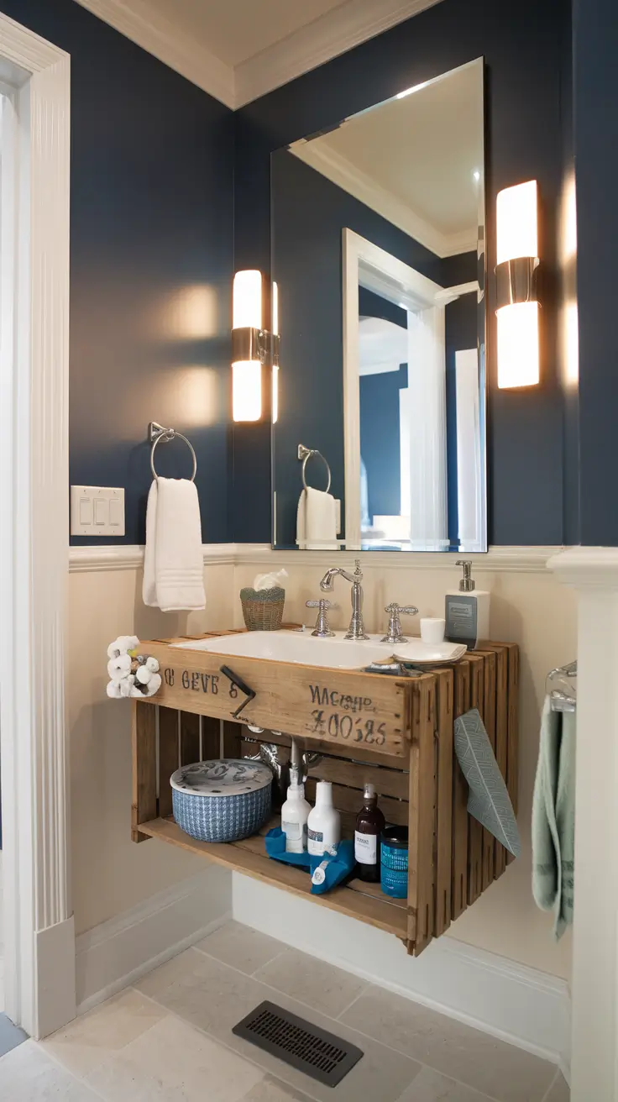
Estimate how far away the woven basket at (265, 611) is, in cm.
184.8
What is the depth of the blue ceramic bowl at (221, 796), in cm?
158.5
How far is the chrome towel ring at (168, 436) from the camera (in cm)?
185.4
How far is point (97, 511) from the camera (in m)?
1.704
